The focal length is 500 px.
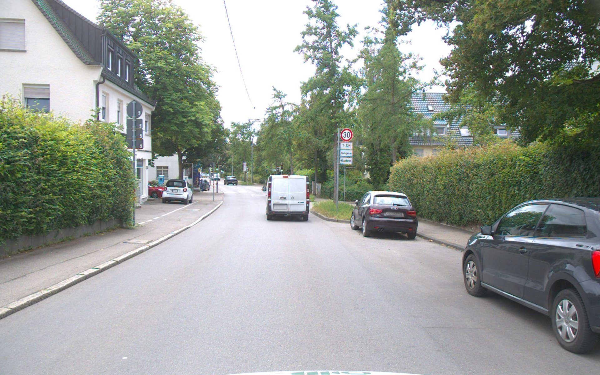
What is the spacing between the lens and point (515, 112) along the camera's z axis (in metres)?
9.00

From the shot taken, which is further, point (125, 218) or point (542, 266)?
point (125, 218)

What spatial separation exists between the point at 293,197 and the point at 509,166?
963 cm

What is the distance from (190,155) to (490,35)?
50468 millimetres

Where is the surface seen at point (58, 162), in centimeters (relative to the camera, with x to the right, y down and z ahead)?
(-543, -45, 1111)

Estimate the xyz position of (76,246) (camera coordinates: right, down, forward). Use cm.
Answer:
(-532, 138, 1173)

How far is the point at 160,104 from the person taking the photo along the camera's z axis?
3940 centimetres

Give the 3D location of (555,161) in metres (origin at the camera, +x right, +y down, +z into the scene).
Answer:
(5.87, -0.51, 11.83)

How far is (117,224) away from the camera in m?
16.0

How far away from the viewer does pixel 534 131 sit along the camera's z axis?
986 centimetres

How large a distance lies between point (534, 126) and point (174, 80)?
1267 inches

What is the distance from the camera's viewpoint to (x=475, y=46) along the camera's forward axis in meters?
8.08

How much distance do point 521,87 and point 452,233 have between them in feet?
26.5

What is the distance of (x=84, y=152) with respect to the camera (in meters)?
12.5

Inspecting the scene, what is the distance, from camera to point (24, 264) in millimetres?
9184

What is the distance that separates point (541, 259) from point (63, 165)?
33.4 feet

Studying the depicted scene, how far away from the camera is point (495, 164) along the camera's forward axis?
14859 millimetres

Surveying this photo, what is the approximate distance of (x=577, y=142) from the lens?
35.5 ft

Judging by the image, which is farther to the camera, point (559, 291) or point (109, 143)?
point (109, 143)

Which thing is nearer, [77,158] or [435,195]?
[77,158]

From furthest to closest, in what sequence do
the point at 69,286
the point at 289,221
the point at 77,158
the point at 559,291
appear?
the point at 289,221
the point at 77,158
the point at 69,286
the point at 559,291

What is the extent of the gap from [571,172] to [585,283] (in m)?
7.26

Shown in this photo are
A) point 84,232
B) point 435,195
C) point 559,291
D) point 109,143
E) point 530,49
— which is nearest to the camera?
point 559,291
